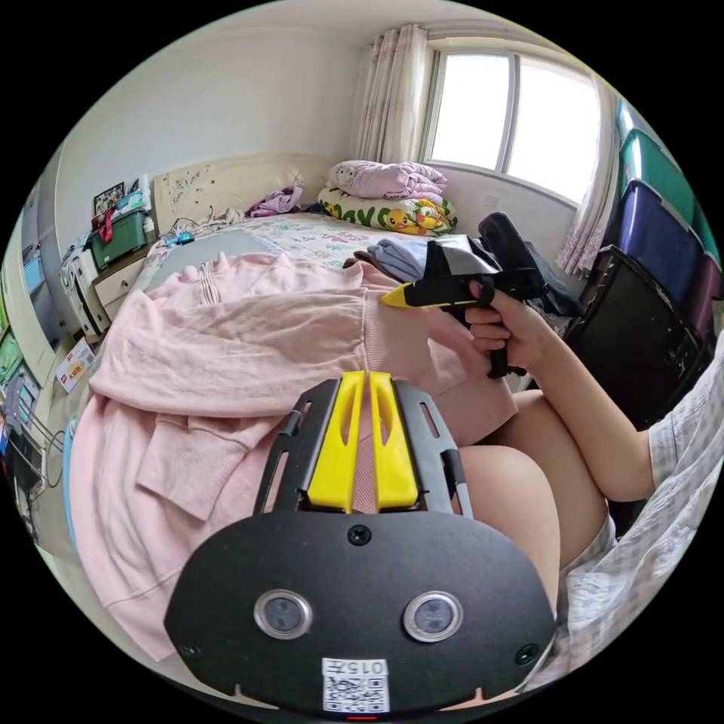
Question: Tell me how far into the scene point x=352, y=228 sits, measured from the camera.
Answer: 109.5 centimetres.

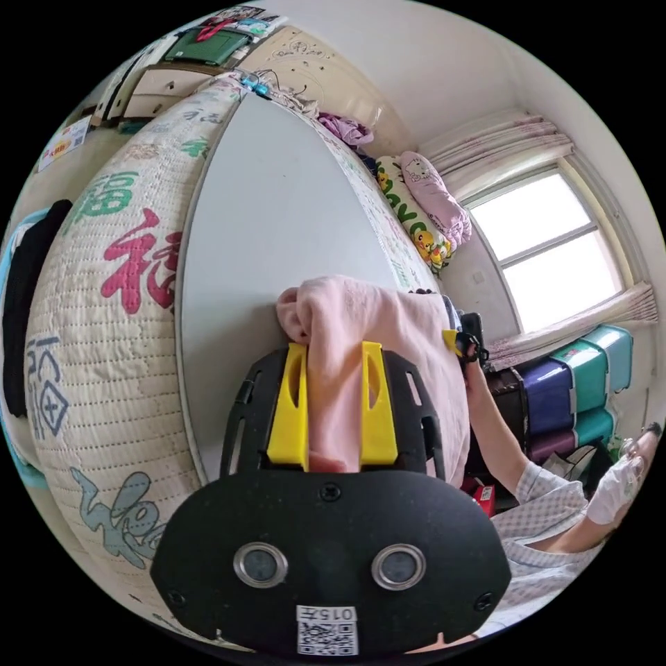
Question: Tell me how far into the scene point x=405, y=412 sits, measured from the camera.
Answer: 7.5 centimetres.

